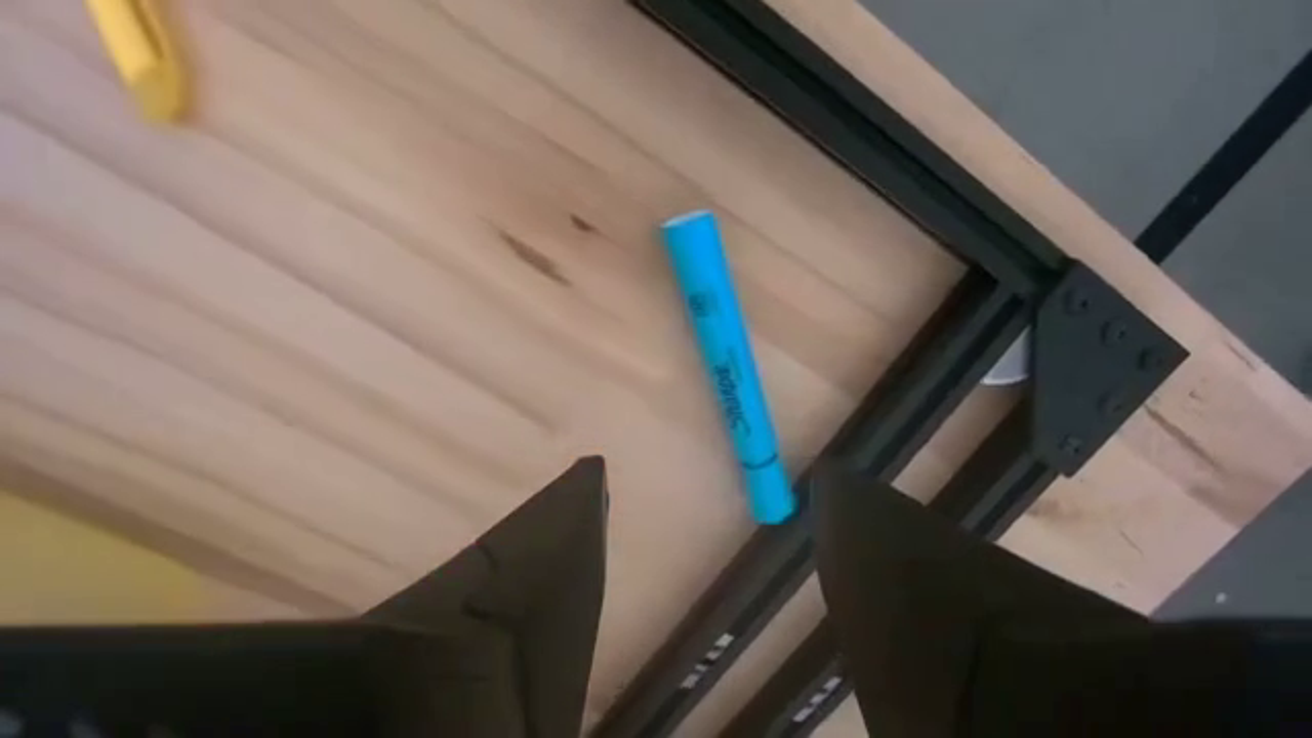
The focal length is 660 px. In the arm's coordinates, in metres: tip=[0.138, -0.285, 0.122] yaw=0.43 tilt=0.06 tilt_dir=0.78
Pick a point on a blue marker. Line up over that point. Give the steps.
Blue marker: pixel (693, 247)
Spot straight below the gripper: (657, 302)
Error right in the picture ≈ 0.010 m
Error up in the picture ≈ 0.022 m
Picture right, in the arm's axes = (cos(yaw), sin(yaw)) = (cos(0.43), sin(0.43)) = (0.909, 0.417)
Picture up, in the arm's axes = (-sin(yaw), cos(yaw)) = (-0.417, 0.909)
Move = error right * picture right + error up * picture up = 0.010 * (0.909, 0.417) + 0.022 * (-0.417, 0.909) = (0.000, 0.024) m
Target = tip + move = (0.138, -0.285) + (0.000, 0.024) = (0.138, -0.261) m
Distance to move = sqrt(0.000^2 + 0.024^2) = 0.024 m
Lined up before the move (within 0.02 m)? 0.024 >= 0.02, so no
